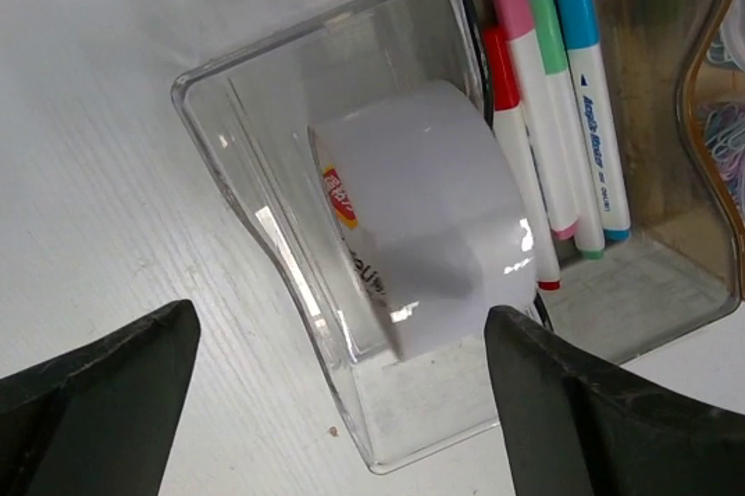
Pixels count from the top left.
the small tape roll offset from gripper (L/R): Right by 2.1 centimeters.
